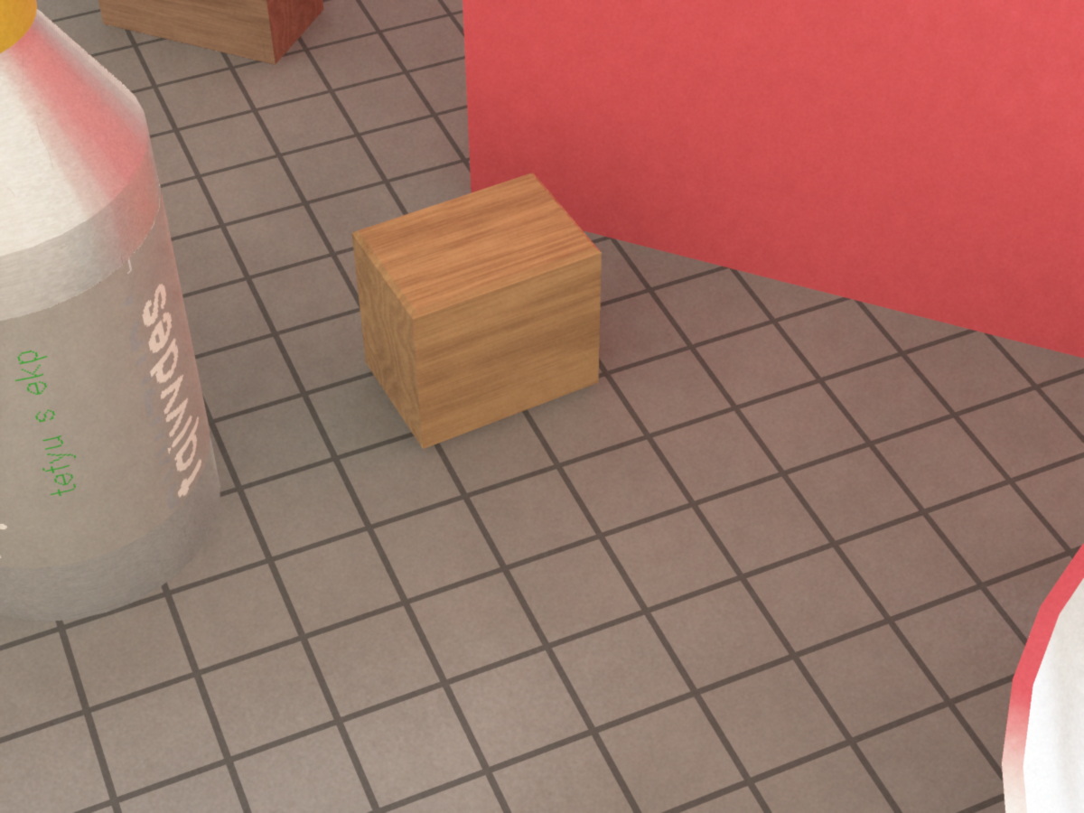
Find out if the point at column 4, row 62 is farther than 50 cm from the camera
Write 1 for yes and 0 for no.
0
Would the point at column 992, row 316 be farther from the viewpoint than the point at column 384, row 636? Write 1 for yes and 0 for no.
1
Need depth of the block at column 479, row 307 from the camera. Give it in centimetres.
about 32.5 cm
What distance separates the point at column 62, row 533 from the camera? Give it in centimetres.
about 29.9 cm
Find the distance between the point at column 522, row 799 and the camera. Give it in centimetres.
about 28.9 cm
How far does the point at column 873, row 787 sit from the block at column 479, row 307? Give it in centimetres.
about 11.0 cm
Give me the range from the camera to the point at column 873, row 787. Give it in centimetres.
about 29.0 cm
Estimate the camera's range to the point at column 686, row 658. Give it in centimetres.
about 30.8 cm
